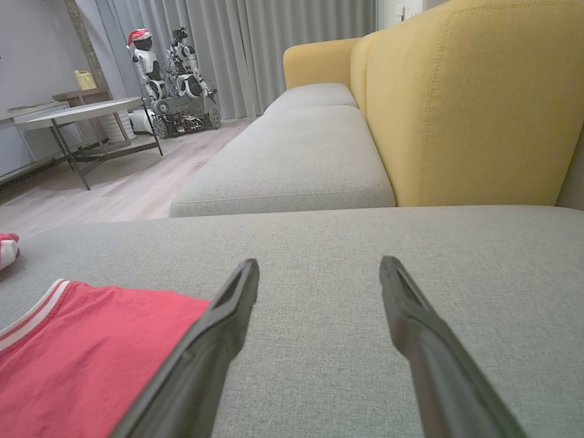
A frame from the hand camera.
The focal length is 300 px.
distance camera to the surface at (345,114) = 4.4 ft
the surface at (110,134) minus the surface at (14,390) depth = 10.0 ft
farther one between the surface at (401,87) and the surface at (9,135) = the surface at (9,135)
